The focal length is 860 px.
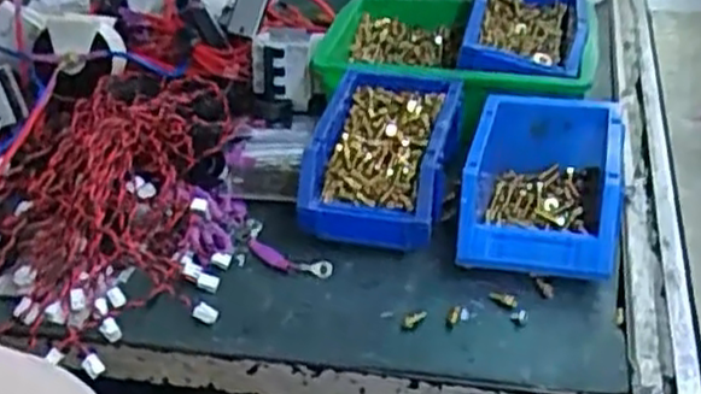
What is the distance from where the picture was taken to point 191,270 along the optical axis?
0.635 meters

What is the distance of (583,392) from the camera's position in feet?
1.725

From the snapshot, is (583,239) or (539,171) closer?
(583,239)

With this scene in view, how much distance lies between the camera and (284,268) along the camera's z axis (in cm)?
64.6

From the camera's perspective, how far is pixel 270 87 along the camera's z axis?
2.690ft

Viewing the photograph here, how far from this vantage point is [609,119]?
660mm

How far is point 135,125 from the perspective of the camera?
68.0cm

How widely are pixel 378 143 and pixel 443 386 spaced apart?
0.700ft

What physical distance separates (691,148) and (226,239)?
1.400 ft

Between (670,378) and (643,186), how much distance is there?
0.772 ft

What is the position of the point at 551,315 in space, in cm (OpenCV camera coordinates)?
(13.9, 8.1, 58.8)

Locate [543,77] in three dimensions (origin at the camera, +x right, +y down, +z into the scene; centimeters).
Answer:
(16.4, -10.2, 71.9)

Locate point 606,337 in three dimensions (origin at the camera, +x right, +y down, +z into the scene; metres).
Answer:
(0.170, 0.094, 0.568)

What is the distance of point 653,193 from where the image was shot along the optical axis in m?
0.750

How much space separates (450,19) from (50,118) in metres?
0.396

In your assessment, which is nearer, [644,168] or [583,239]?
[583,239]

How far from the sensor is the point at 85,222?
628 mm

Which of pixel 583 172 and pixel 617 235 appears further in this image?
pixel 583 172

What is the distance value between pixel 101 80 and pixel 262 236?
0.808 ft

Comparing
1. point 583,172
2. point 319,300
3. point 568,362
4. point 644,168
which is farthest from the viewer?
point 644,168

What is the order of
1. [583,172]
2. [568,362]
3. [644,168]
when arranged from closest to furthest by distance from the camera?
[568,362] < [583,172] < [644,168]

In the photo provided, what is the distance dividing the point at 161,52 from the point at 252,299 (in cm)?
40.8

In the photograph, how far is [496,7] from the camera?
2.736ft
